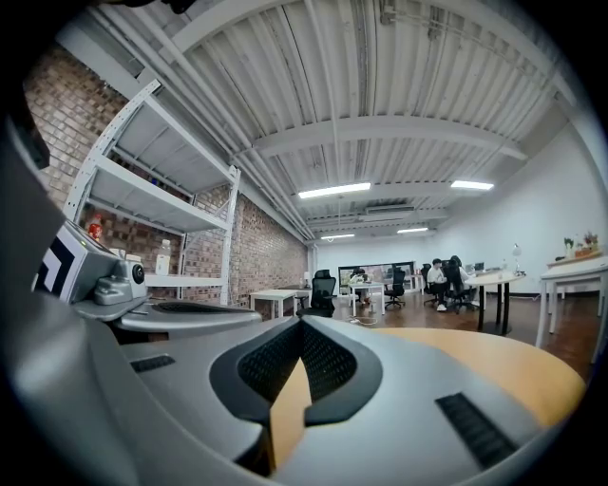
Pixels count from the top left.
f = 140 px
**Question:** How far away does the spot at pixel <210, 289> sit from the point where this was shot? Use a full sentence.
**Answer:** Measured from the camera, the spot at pixel <210, 289> is 1.41 meters away.

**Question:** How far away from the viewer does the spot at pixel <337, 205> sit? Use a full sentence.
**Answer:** From where the picture was taken, the spot at pixel <337, 205> is about 3.65 meters away.

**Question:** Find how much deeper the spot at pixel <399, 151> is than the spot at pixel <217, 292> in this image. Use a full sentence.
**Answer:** Subtracting the depth of the spot at pixel <217, 292> from that of the spot at pixel <399, 151> gives 0.31 meters.

